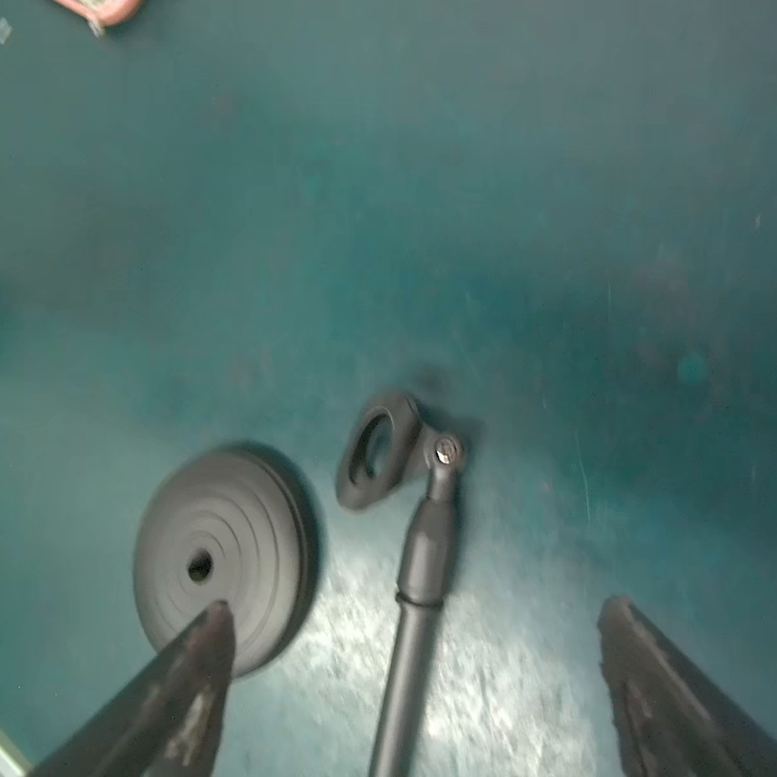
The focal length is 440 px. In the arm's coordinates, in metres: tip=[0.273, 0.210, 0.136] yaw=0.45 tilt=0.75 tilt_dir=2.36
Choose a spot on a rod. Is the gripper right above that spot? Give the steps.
Rod: pixel (425, 559)
Spot straight below the gripper: (488, 552)
Gap right in the picture ≈ -0.028 m
Gap up in the picture ≈ -0.002 m
Picture right, in the arm's axes = (cos(yaw), sin(yaw)) = (cos(0.45), sin(0.45)) = (0.900, 0.435)
Picture up, in the arm's axes = (-sin(yaw), cos(yaw)) = (-0.435, 0.900)
Move = gap right × picture right + gap up × picture up = -0.028 × (0.900, 0.435) + (-0.002) × (-0.435, 0.900) = (-0.024, -0.014) m
Target = tip + move = (0.273, 0.210) + (-0.024, -0.014) = (0.249, 0.196) m
Length of the move = √((-0.024)² + (-0.014)²) = 0.028 m
Lined up (within 0.02 m)? 0.028 ≥ 0.02, so no
